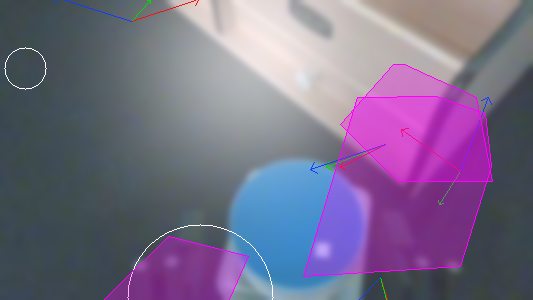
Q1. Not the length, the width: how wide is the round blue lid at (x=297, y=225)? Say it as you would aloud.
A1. five centimetres

